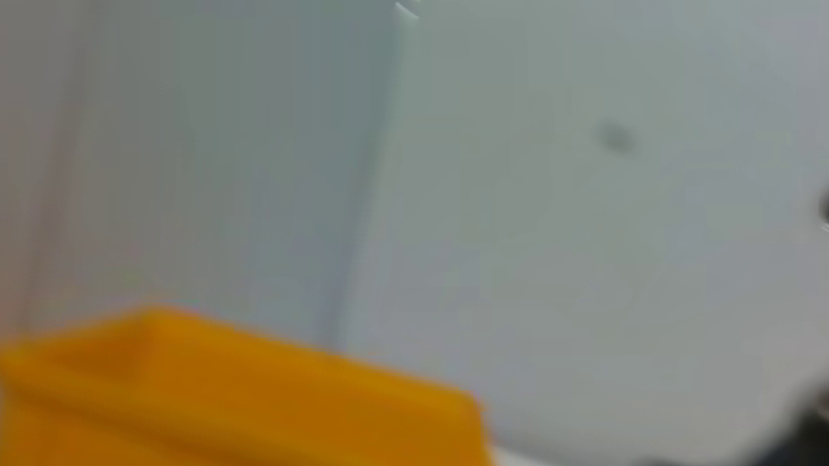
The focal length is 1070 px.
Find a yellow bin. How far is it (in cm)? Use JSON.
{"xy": [247, 438], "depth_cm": 41.6}
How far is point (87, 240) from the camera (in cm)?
59.5
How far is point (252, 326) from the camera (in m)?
0.794
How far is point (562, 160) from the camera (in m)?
0.868
